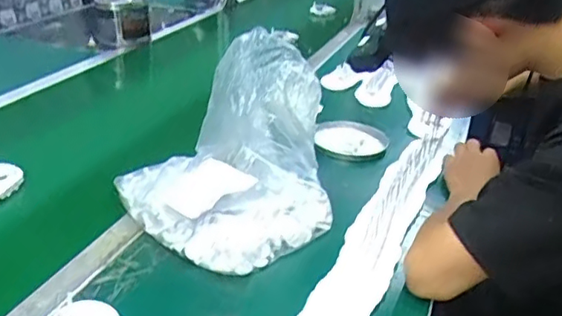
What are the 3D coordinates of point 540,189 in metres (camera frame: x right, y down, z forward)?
(0.261, 0.031, 0.595)

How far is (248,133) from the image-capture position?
75.8 cm

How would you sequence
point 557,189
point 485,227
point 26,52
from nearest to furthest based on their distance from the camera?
point 557,189 < point 485,227 < point 26,52

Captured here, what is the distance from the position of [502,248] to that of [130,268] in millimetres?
419

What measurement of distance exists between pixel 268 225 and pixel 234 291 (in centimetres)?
10.3

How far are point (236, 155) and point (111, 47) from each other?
80.8cm

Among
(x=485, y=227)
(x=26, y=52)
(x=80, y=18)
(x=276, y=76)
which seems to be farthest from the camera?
(x=26, y=52)

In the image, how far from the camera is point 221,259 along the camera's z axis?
25.94 inches

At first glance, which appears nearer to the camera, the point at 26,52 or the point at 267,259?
the point at 267,259

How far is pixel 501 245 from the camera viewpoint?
26.46 inches

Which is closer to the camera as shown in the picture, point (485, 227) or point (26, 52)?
point (485, 227)

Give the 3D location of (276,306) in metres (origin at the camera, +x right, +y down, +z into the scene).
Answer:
(-0.004, 0.158, 0.631)

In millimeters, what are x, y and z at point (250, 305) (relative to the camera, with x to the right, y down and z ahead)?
(-32, 154, 621)

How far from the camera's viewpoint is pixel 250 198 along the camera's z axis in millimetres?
726

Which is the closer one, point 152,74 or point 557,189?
point 557,189

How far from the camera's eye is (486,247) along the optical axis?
2.244ft

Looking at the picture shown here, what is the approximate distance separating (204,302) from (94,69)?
3.630 ft

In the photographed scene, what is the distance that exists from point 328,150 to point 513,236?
38.2 centimetres

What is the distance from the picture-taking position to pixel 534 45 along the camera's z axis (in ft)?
2.515

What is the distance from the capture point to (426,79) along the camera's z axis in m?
1.109

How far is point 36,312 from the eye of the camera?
1.898 feet

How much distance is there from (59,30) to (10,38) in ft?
0.694

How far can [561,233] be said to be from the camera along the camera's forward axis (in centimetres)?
62.5
